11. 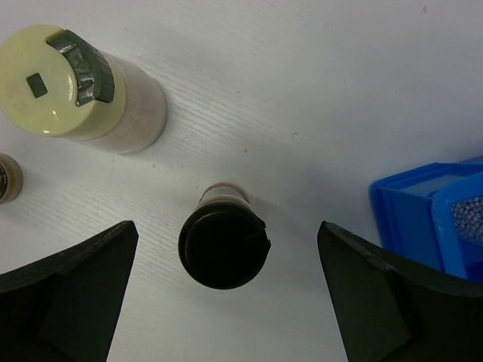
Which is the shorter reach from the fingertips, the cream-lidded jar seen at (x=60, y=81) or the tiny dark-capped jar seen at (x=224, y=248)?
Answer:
It's the tiny dark-capped jar.
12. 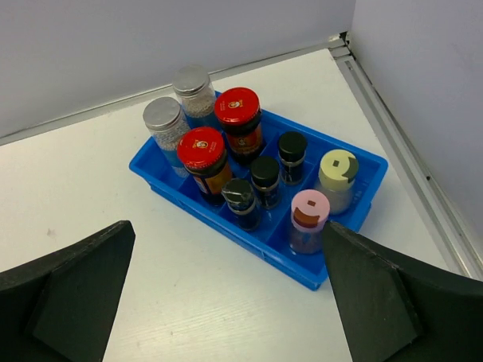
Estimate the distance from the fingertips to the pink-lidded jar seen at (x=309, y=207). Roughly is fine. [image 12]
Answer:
The fingertips are 26 centimetres from the pink-lidded jar seen at (x=309, y=207).
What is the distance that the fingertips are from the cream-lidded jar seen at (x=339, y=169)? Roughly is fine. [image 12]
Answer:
My estimate: 29 centimetres.
